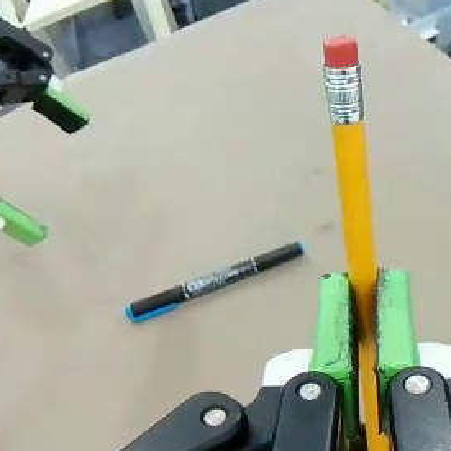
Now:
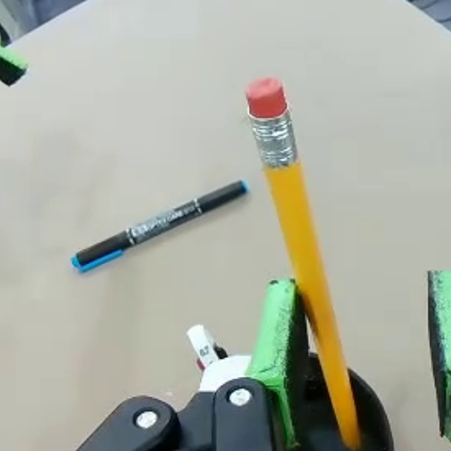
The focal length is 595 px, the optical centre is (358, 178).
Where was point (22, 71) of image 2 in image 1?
[84, 121]
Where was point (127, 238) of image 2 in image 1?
[182, 292]
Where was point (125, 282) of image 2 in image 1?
[179, 336]
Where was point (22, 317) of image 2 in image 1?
[72, 362]
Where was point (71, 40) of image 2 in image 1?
[125, 86]
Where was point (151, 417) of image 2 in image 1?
on the gripper
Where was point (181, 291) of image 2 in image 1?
[235, 348]
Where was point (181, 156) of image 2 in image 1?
[237, 214]
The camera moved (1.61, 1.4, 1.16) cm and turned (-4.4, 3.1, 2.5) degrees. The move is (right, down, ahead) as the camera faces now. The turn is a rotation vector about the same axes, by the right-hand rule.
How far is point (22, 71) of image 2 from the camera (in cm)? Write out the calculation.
In image 1: (84, 121)
Lens distortion: too large to triangulate
Depth: about 34.4 cm
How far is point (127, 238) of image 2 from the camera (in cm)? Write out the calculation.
In image 1: (182, 292)
Lens distortion: too large to triangulate
Depth: about 37.4 cm
